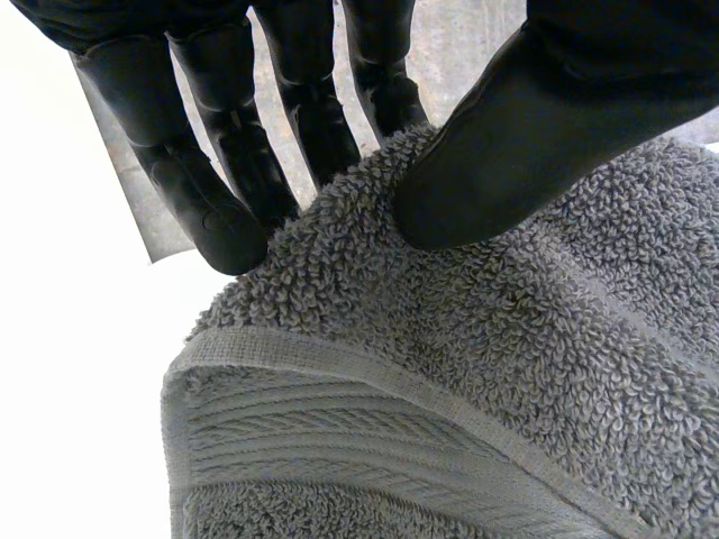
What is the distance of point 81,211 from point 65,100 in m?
0.145

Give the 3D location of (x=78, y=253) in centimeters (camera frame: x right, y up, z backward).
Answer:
(-33.1, 2.4, -51.2)

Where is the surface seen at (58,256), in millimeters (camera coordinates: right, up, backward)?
(-332, 18, -481)

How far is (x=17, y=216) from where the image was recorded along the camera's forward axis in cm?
44.0

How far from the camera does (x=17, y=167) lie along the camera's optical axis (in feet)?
1.492

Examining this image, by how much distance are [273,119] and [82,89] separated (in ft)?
0.834

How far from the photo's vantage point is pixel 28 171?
1.532 ft

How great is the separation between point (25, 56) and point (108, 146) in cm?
14.0

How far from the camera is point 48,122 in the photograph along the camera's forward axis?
1.683 ft

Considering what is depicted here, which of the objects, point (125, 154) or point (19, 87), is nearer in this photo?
point (19, 87)

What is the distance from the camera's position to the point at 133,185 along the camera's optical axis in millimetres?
643

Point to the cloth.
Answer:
(451, 372)

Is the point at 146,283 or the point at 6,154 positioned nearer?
the point at 6,154

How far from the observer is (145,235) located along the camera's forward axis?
669 mm

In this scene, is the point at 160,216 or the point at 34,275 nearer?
the point at 34,275

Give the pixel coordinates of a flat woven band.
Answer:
(337, 426)

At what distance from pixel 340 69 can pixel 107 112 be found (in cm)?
32.9

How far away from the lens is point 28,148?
47.4 cm

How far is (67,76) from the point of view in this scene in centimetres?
56.3
